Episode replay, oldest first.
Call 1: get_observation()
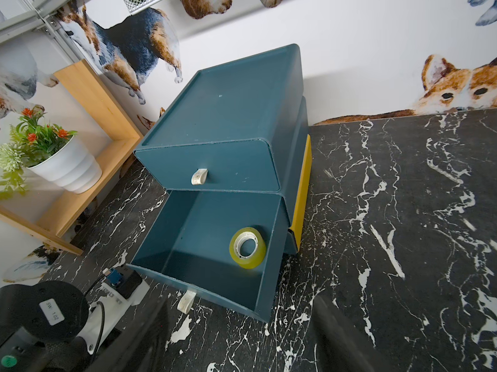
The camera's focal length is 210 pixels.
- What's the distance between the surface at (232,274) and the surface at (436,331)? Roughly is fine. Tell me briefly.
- roughly 244 mm
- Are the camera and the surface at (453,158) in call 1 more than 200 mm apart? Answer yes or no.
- yes
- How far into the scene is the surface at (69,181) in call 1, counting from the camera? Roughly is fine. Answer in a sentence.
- I'd estimate 520 mm.
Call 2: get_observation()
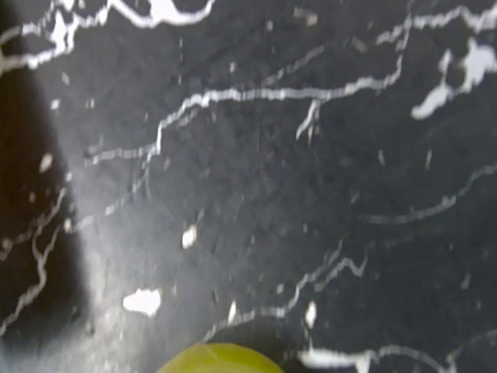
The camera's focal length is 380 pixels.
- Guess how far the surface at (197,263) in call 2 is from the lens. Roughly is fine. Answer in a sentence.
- It's about 100 mm away.
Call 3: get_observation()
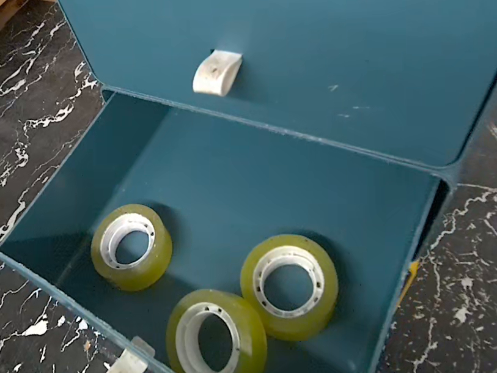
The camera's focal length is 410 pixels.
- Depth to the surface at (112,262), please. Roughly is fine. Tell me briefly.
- Depth: 240 mm.
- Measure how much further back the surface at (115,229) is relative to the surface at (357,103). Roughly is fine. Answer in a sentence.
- My estimate is 81 mm.
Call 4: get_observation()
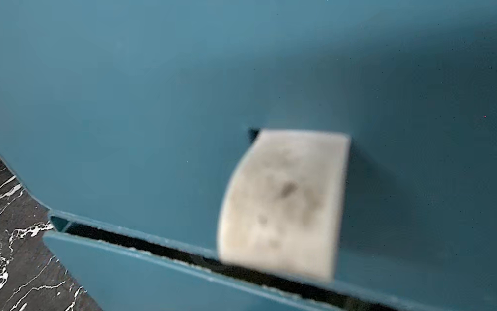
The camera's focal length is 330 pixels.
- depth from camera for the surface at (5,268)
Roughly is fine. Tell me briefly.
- Around 286 mm.
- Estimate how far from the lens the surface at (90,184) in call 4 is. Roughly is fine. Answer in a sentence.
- The camera is 84 mm from the surface at (90,184) in call 4.
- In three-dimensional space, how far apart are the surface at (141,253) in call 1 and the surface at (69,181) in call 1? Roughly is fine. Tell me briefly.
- Best guess: 399 mm.
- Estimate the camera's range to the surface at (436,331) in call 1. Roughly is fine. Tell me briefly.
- Maybe 244 mm.
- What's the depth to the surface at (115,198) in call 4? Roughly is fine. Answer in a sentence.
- It's roughly 84 mm from the lens.
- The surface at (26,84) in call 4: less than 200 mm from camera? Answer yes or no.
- yes
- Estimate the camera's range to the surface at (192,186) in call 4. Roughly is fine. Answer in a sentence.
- I'd estimate 70 mm.
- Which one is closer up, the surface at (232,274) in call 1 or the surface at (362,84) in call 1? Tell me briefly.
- Looks like the surface at (232,274) in call 1.
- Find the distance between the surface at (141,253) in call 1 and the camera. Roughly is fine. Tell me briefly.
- Around 289 mm.
